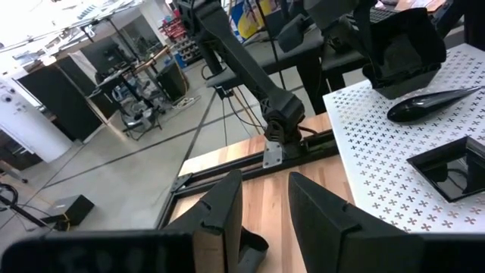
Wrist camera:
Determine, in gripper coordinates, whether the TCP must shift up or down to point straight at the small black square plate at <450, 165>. down
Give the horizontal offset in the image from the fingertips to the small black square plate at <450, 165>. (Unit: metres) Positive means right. +0.191
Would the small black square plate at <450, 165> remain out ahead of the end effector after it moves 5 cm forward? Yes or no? yes
